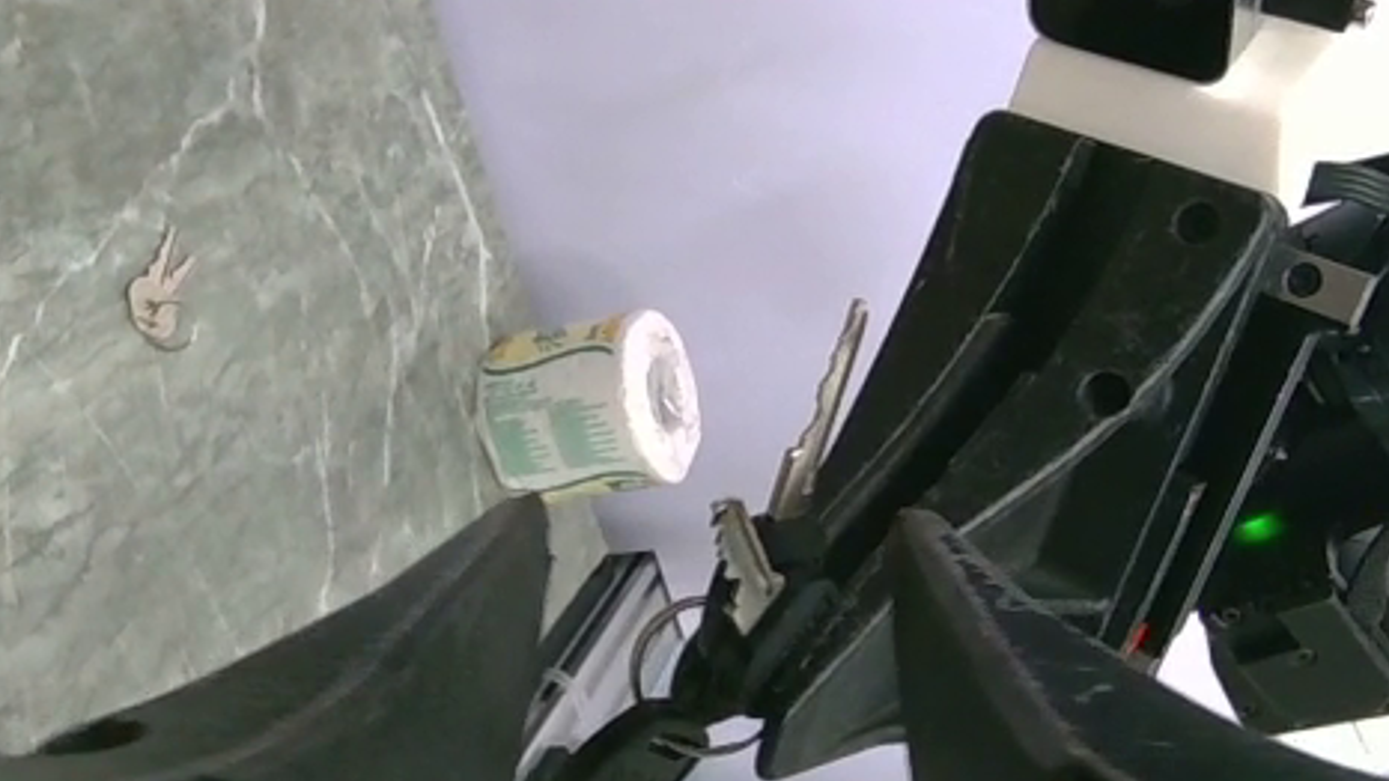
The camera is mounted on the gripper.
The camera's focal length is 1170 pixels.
<question>If the thin key near (740, 546) were picked up and set down right beside the paper roll, would it have moved mostly toward the camera or away from the camera?</question>
<answer>away from the camera</answer>
<question>Were both items moved onto the same ray from the camera without changing their distances, which would be the occluder, the thin key near (740, 546) or the paper roll?</question>
<answer>the thin key</answer>
<question>Ranked by vertical place in the image, with rank 1 nearest the top edge, which of the thin key near (740, 546) or the paper roll has the higher-numbered rank?</question>
<answer>the thin key</answer>
